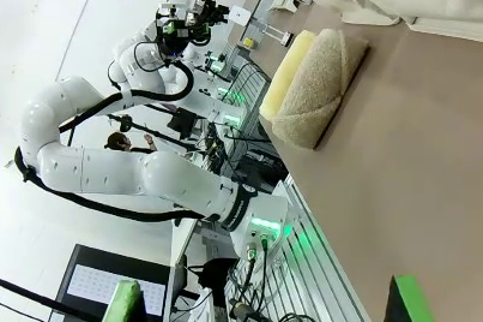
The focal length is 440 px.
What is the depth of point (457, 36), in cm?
47.2
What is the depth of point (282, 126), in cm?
73.9
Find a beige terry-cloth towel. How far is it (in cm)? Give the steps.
Position in the image: (331, 63)
Edge pixels: (291, 142), (344, 35)
Size in pixels = sqrt((344 - 291)**2 + (142 - 35)**2) = 119 px
Actual size ~ 20.1 cm
Depth = focal length * actual size / size in pixels = 440 * 20.1 / 119 = 74.3 cm
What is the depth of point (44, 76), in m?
4.216
